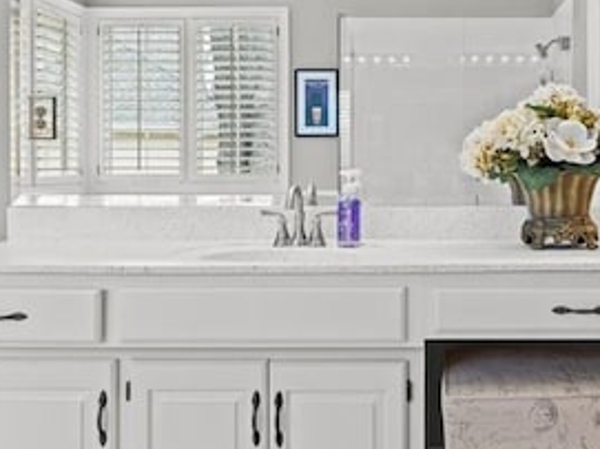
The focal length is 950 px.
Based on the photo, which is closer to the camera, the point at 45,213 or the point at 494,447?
the point at 494,447

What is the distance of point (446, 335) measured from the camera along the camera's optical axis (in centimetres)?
227

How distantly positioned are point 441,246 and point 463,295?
432 mm

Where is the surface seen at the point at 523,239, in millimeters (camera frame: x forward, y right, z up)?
(2605, 622, -44)

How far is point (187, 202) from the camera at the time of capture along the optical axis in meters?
2.98

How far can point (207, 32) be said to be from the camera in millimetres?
2902

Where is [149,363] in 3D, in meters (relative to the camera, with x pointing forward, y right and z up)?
(2.39, -0.35, -0.33)

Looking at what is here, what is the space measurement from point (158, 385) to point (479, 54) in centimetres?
130

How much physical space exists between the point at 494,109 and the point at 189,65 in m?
0.93

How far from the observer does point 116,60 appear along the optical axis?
2965 mm

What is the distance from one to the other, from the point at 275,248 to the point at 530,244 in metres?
0.72

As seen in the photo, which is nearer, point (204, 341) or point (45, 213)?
point (204, 341)

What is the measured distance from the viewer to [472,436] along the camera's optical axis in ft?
7.12

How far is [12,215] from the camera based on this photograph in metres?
3.06

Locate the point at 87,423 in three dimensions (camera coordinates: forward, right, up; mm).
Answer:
(2418, -502, -476)

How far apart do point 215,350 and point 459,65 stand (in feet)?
3.63

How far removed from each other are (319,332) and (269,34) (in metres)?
1.02

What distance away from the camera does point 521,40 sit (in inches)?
108

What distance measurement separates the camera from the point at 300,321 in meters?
2.30

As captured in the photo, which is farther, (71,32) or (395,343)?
(71,32)

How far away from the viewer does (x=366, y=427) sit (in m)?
2.32
